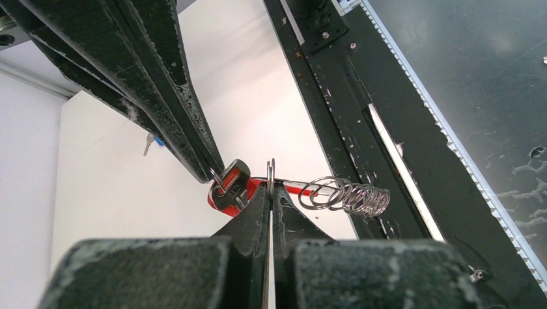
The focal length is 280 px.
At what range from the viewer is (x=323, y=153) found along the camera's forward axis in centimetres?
42.5

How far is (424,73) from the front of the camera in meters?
0.38

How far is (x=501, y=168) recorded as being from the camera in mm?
313

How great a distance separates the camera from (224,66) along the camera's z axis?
22.74 inches

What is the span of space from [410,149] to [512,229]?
0.13 meters

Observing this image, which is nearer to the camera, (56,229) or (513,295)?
(513,295)

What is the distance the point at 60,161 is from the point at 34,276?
0.29 metres

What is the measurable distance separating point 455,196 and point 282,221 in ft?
1.04

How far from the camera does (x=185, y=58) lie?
0.09m

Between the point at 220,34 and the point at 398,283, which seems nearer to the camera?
the point at 398,283

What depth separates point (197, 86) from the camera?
0.60m

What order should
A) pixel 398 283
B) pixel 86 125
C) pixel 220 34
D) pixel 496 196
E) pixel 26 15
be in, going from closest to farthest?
1. pixel 398 283
2. pixel 26 15
3. pixel 496 196
4. pixel 220 34
5. pixel 86 125

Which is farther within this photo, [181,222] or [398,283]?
[181,222]

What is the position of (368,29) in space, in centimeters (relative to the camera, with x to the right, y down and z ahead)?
(15.1, -19.8, 44.1)

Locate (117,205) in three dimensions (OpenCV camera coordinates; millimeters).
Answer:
(-341, 112, 609)

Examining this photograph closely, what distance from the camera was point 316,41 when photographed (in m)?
0.48

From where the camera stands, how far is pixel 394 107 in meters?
0.39

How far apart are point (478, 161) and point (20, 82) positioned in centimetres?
108.5

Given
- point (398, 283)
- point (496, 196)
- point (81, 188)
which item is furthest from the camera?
point (81, 188)

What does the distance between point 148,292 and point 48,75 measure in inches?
41.91

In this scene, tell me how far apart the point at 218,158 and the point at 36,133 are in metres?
0.91

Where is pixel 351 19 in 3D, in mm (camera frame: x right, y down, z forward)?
(129, -225, 461)

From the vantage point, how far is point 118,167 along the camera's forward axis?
25.43 inches
